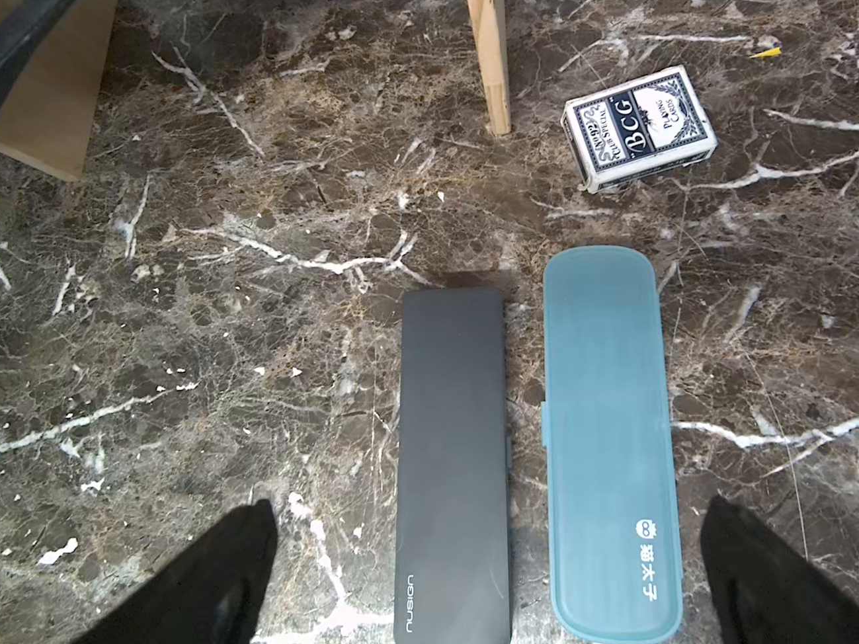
**Question:** Distance the end effector must still advance to draw even with the black case at column 451, row 467? Answer in cm. Digits only.
**Answer:** 13.2

**Question:** gap between jaw tips and the teal case at column 606, row 443? Answer in cm. Digits only.
**Answer:** 20.1

**Question:** Tell me the along-axis distance from the gripper's tips to the playing-card box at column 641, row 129. Answer in cm. Digits only.
**Answer:** 26.5

**Question:** Is the gripper currently to the right of the playing-card box, so that it must move left? Reply YES or NO.
**Answer:** NO.

**Question:** gripper has to go left to reach the black case at column 451, row 467? Reply YES or NO.
**Answer:** YES.

**Question:** My hand camera: how far up or down to the playing-card box from my aim? Answer in cm. Digits only. Use signs: + is down.
**Answer:** -2.9

